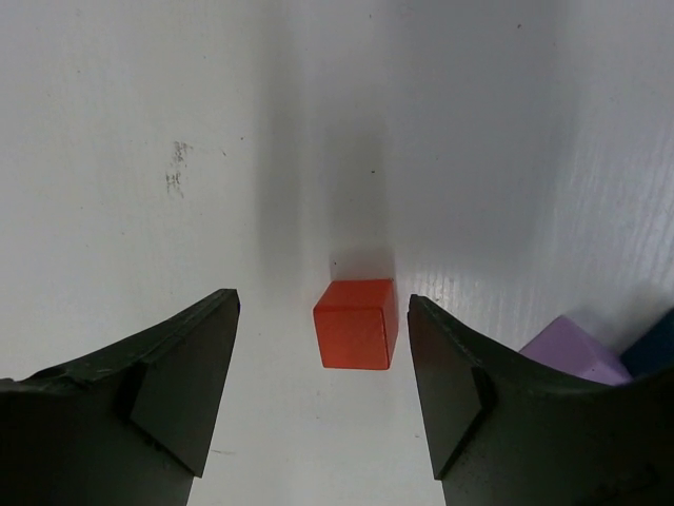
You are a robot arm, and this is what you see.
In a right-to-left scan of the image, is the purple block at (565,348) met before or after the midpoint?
Before.
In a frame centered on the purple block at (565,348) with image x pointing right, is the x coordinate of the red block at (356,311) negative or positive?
Negative.
